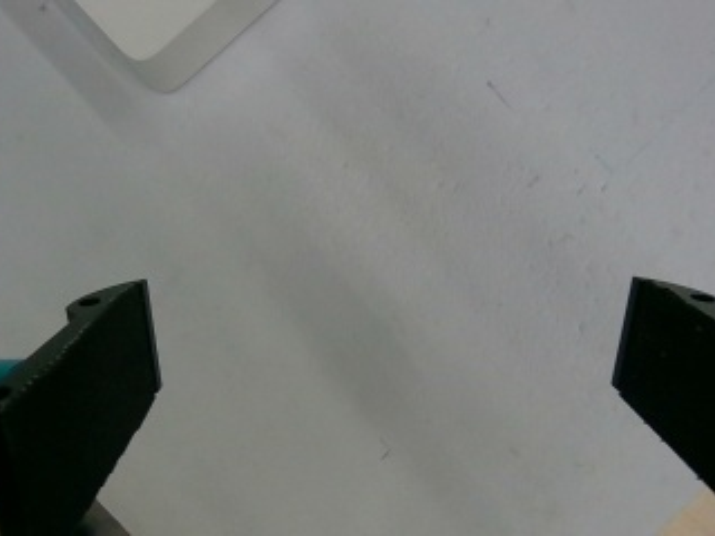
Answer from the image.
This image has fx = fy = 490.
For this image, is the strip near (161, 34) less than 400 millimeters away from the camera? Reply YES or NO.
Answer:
YES
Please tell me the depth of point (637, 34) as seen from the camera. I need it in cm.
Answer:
21.1
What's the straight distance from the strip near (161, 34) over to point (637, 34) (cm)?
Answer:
19.4
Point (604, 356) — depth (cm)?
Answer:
20.5
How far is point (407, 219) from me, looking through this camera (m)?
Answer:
0.201
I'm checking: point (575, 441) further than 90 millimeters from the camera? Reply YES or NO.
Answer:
YES
